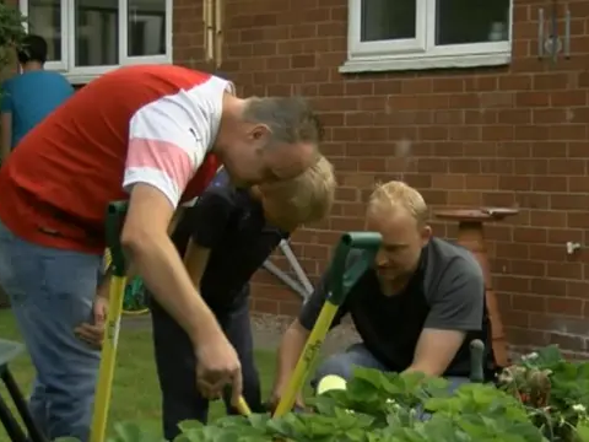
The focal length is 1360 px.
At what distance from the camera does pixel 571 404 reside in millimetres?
3143

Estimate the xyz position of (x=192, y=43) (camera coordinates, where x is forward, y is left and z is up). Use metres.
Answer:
(9.39, 0.71, 1.23)

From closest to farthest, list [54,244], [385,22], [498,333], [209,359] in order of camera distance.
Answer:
1. [209,359]
2. [54,244]
3. [498,333]
4. [385,22]

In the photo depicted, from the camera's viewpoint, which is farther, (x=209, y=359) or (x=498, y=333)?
(x=498, y=333)

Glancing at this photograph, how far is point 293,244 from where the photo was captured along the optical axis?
28.3ft

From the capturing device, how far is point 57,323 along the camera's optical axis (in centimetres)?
389

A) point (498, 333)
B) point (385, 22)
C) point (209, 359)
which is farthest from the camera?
point (385, 22)

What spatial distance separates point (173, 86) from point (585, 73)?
402cm

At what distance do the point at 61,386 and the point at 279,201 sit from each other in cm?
84

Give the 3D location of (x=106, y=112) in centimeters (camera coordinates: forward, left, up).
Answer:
(351, 49, 28)

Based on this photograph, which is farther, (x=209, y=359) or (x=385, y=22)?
(x=385, y=22)

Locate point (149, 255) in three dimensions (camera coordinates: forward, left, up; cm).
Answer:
(288, 31, -7)

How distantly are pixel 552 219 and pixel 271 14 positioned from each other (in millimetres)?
2569

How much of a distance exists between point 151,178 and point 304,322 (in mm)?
1548

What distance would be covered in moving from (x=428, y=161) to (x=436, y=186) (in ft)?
0.50

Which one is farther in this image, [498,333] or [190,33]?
[190,33]

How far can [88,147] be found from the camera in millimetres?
3585

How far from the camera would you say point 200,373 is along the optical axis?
2.92 meters

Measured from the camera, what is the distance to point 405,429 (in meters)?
2.53

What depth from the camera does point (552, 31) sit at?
23.0 ft

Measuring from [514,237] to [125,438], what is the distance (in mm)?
4987

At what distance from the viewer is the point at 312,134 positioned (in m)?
3.17

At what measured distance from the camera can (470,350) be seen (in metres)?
4.11
